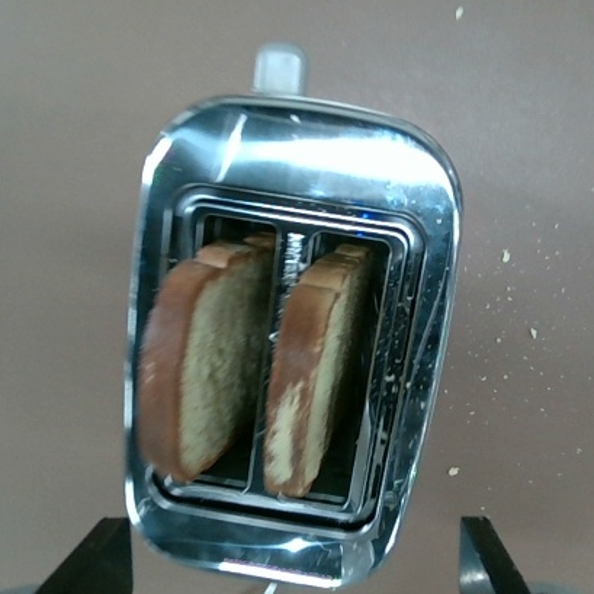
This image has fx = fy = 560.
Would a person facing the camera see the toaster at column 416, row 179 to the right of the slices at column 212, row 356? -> no
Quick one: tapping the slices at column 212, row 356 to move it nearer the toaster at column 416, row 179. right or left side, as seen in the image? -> left
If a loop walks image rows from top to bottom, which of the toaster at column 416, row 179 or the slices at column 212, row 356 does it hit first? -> the toaster
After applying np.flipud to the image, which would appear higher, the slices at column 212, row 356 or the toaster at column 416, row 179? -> the slices
